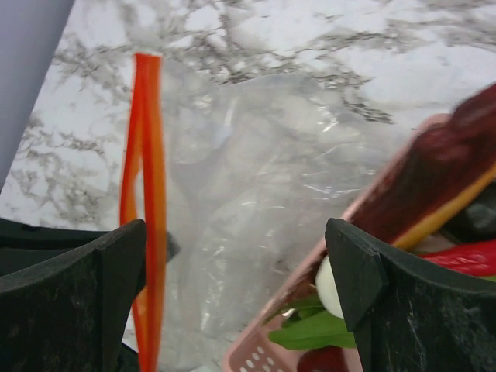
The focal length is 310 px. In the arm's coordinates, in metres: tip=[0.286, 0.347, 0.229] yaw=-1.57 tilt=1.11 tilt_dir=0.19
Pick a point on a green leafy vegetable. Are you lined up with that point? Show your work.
Green leafy vegetable: pixel (322, 329)
Spot straight below the gripper: (303, 237)
Offset right in the picture: about 0.023 m
Offset up in the picture: about -0.084 m
Picture right, in the arm's axes = (cos(yaw), sin(yaw)) = (cos(-1.57), sin(-1.57)) = (0.001, -1.000)
Picture up, in the arm's axes = (-sin(yaw), cos(yaw)) = (1.000, 0.001)
Move = offset right * picture right + offset up * picture up = 0.023 * (0.001, -1.000) + (-0.084) * (1.000, 0.001) = (-0.084, -0.023) m
New position = tip + move = (0.286, 0.347) + (-0.084, -0.023) = (0.202, 0.324) m
Length of the move = sqrt((-0.084)^2 + (-0.023)^2) = 0.087 m
Lined up (within 0.02 m)? 0.087 >= 0.02, so no
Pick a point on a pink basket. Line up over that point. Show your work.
Pink basket: pixel (252, 354)
Spot straight below the gripper: (303, 237)
Offset right in the picture: about -0.047 m
Offset up in the picture: about -0.115 m
Picture right, in the arm's axes = (cos(yaw), sin(yaw)) = (cos(-1.57), sin(-1.57)) = (0.001, -1.000)
Picture up, in the arm's axes = (-sin(yaw), cos(yaw)) = (1.000, 0.001)
Move = offset right * picture right + offset up * picture up = -0.047 * (0.001, -1.000) + (-0.115) * (1.000, 0.001) = (-0.115, 0.047) m
New position = tip + move = (0.286, 0.347) + (-0.115, 0.047) = (0.171, 0.394) m
Length of the move = sqrt((-0.115)^2 + 0.047^2) = 0.124 m
Lined up already (within 0.02 m)? 0.124 >= 0.02, so no
